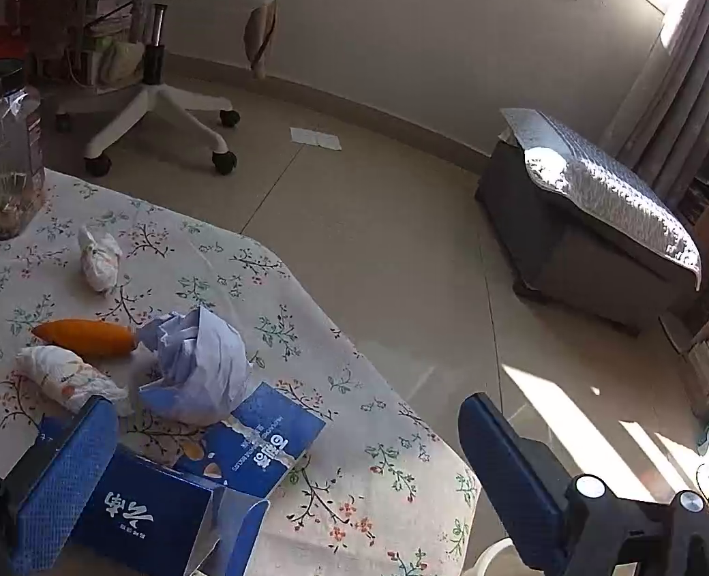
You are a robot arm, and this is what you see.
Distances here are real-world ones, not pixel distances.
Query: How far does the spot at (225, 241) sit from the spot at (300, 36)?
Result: approx. 1.393 meters
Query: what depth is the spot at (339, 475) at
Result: approx. 0.267 meters
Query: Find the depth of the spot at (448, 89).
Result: approx. 1.486 meters
